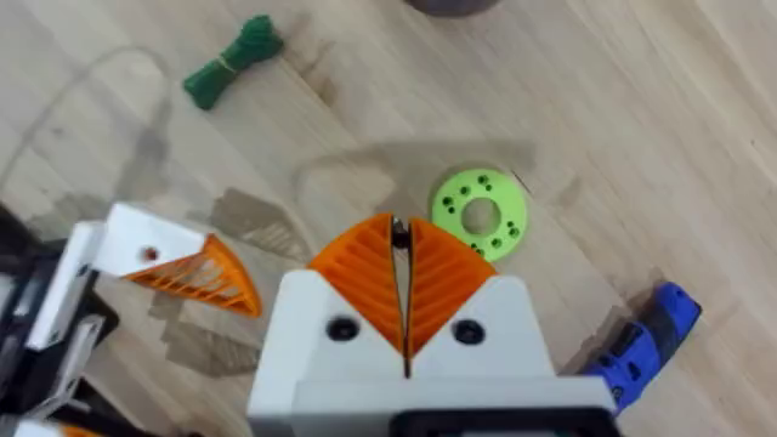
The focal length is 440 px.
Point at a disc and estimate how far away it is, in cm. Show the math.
Pixel: (478, 215)
Endpoints: (446, 182), (522, 236)
Size in pixels = sqrt((522 - 446)^2 + (236 - 182)^2) = 93 px
Actual size: about 8.8 cm
Distance from the camera = focal length * actual size / size in pixels = 440 * 8.8 / 93 = 41.6 cm
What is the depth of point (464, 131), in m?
0.419
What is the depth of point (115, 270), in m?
0.251
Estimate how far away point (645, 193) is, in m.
0.433
